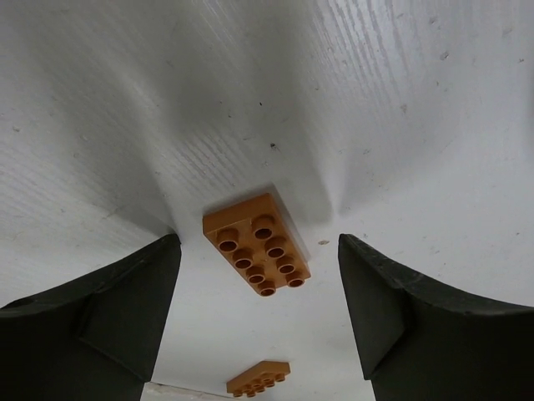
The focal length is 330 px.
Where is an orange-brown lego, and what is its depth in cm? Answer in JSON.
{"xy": [249, 231], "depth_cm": 14.2}
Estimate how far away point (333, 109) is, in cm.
11.1
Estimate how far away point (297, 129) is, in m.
0.115
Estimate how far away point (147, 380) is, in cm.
11.3
